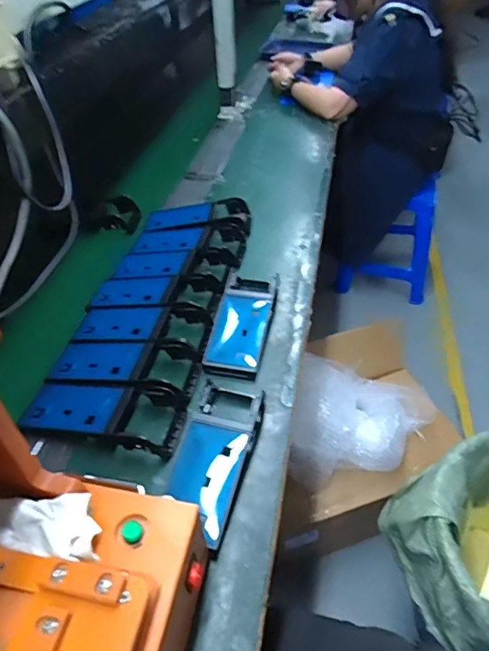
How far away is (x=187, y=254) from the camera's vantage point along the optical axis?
0.829 metres

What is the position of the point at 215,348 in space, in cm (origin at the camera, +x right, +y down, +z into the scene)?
(-4.3, 3.4, 69.5)

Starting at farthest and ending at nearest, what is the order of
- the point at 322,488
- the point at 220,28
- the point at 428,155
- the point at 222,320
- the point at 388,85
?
1. the point at 428,155
2. the point at 388,85
3. the point at 220,28
4. the point at 322,488
5. the point at 222,320

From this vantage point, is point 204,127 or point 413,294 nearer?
point 204,127

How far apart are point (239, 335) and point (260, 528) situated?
278mm

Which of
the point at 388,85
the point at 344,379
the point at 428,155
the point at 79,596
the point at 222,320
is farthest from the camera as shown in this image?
the point at 428,155

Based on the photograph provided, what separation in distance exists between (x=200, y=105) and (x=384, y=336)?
85.9 cm

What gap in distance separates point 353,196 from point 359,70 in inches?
22.15

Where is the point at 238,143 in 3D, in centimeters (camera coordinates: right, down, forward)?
(-1.6, -49.9, 128.8)

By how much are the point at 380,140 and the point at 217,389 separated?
1340 mm

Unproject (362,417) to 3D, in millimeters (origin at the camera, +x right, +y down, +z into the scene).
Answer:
(283, 222, 1135)

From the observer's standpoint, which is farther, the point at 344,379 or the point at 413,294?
the point at 413,294

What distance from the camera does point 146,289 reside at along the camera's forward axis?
0.786m

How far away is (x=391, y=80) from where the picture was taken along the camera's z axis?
1.425 meters

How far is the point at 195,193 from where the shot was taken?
1.103 meters

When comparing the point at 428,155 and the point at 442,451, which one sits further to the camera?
the point at 428,155

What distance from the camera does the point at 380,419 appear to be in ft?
3.696

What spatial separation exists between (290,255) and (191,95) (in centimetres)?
79.5

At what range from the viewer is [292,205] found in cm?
106.3

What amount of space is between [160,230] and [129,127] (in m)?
0.630

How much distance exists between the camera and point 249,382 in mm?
662

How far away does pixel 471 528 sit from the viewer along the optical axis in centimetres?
112.1

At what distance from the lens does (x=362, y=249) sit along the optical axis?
79.07 inches
